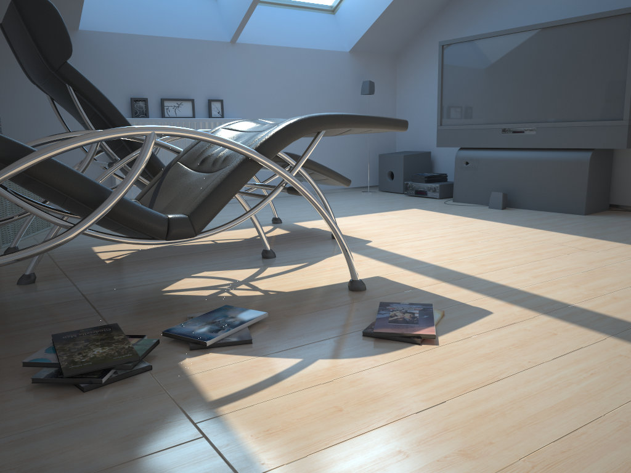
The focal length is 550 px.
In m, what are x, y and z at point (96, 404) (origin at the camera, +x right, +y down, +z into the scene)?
(-0.53, 0.41, 1.32)

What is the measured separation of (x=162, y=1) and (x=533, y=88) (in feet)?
10.8

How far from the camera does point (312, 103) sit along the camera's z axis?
18.7 feet

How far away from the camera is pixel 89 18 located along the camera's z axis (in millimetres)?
4494

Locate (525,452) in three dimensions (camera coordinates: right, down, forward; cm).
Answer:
(42, 43, 109)

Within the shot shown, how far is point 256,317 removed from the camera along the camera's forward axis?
1.84 meters

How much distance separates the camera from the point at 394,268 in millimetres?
2604

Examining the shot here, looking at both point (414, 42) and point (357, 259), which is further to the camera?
point (414, 42)

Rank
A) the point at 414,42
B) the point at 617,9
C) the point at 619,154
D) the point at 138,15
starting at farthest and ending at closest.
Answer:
the point at 414,42
the point at 138,15
the point at 619,154
the point at 617,9

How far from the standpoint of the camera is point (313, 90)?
570 cm

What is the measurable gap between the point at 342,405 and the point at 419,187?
170 inches

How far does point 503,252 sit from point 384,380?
67.0 inches

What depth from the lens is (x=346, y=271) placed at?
2561mm

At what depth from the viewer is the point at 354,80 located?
596 cm

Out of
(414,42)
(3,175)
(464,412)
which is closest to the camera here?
(464,412)

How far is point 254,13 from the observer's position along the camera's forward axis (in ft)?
17.8

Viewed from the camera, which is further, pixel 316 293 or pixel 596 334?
pixel 316 293

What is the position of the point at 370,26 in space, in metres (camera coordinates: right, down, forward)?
(0.56, -2.13, 5.52)

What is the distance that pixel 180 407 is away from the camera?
1300 mm

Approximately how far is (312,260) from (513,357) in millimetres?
1384

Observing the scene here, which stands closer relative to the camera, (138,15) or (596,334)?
(596,334)

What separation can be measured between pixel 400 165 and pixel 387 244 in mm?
2728

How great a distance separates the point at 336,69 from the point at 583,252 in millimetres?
3680
